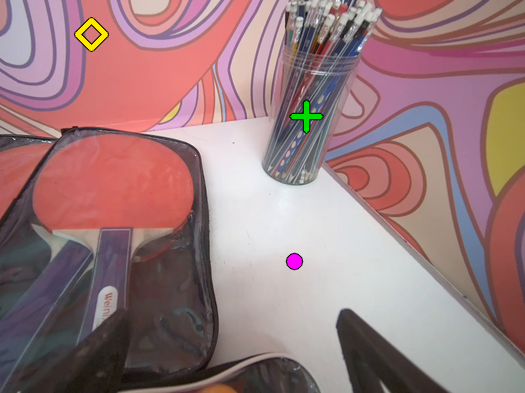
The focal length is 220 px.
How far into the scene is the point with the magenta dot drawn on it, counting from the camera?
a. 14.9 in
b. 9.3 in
b. 9.3 in
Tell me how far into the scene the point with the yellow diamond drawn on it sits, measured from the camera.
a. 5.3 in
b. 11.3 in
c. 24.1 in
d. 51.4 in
b. 11.3 in
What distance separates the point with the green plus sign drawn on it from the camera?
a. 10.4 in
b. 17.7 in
a. 10.4 in
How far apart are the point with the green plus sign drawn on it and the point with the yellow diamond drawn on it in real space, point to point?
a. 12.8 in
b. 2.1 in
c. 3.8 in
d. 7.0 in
a. 12.8 in
